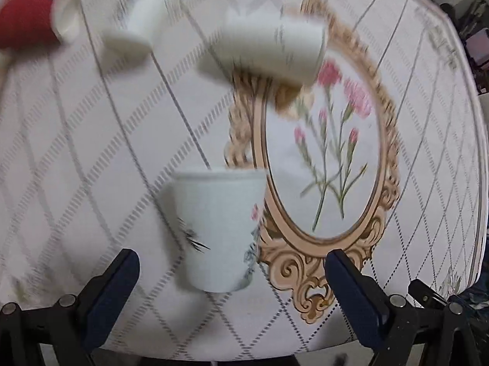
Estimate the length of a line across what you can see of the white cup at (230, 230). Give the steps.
Physical size: about 5.4 cm
Edge pixels: (181, 230), (258, 230)
Size in pixels = 258 - 181 = 77 px
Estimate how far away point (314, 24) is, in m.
0.16
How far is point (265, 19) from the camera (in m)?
0.16
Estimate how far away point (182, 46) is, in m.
0.21
